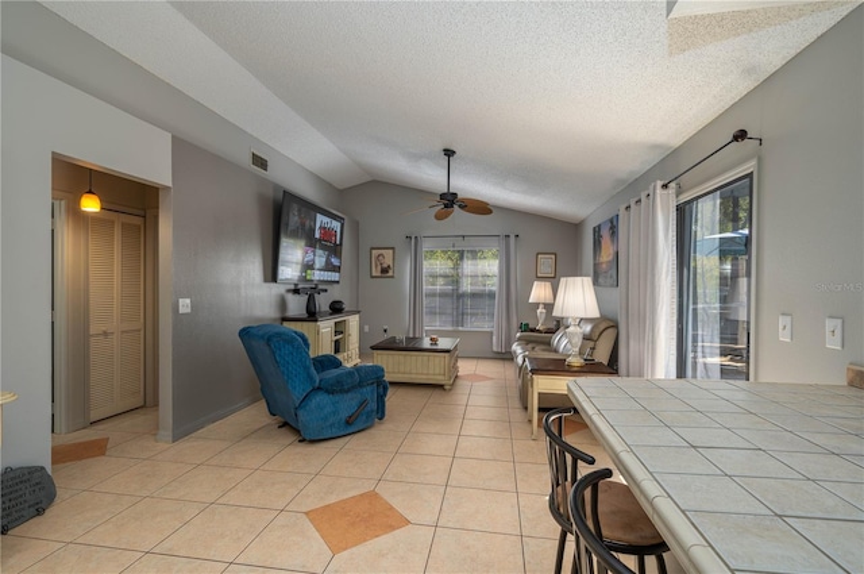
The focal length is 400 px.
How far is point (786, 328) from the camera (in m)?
1.97
